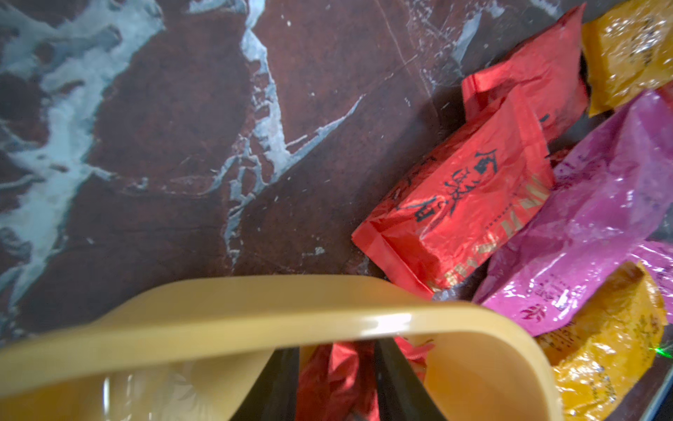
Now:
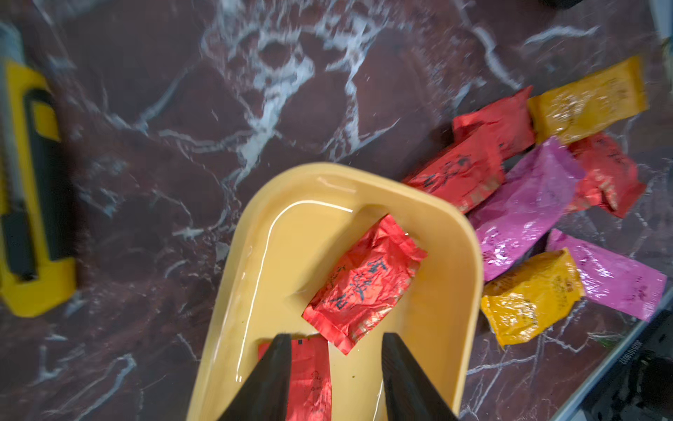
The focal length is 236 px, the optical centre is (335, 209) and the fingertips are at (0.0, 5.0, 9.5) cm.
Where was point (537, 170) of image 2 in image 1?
[620, 159]
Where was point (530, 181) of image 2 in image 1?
[611, 183]
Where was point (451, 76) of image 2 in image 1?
[447, 4]
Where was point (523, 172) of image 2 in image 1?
[588, 164]
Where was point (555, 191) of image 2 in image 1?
[651, 191]
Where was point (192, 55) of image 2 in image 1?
out of view
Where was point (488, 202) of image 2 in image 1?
[531, 225]
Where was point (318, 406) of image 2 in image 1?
out of view
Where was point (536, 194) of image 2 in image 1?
[623, 204]
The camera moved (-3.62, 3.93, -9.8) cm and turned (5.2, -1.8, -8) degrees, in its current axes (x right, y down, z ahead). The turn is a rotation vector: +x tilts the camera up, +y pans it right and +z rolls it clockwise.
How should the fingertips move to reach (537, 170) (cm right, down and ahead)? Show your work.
In image 1: (620, 159)
Lens distortion: small
With the camera's turn undone = (620, 159) rotated by (-5.2, 1.8, 8) degrees = (640, 221)
Disparity in x = 640 - 537 = 103 px
Pixels from centre = 640 - 335 = 305 px
Depth = (focal length × move right - pixels from centre × move ahead) / disparity = (236 × (-3.62) - 305 × (-9.8)) / 103 = (-854.32 - (-2989)) / 103 = 2134.68 / 103 = 20.7 cm
Right of the camera ≈ 17.8 cm
Down from the camera ≈ -3.3 cm
From the fingertips = (right, down, depth) - fingertips = (17.8, -3.3, 20.7) - (0.0, 5.0, 9.5) = (17.8, -8.3, 11.2) cm
Between the fingers? no
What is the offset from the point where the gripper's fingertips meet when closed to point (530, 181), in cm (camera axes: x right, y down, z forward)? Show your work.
In image 1: (611, 183)
Lens distortion: small
With the camera's turn undone = (611, 183) rotated by (-5.2, 1.8, 8) degrees = (629, 245)
Disparity in x = 629 - 530 = 99 px
Pixels from centre = 629 - 335 = 294 px
Depth = (focal length × move right - pixels from centre × move ahead) / disparity = (236 × (-3.62) - 294 × (-9.8)) / 99 = (-854.32 - (-2881.2)) / 99 = 2026.88 / 99 = 20.5 cm
Right of the camera = (x - centre x) × depth / focal length = (530 - 335) × 20.5 / 236 = 16.9 cm
Down from the camera = (y - centre y) × depth / focal length = (181 - 209) × 20.5 / 236 = -2.4 cm
From the fingertips = (right, down, depth) - fingertips = (16.9, -2.4, 20.5) - (0.0, 5.0, 9.5) = (16.9, -7.4, 11.0) cm
Between the fingers? no
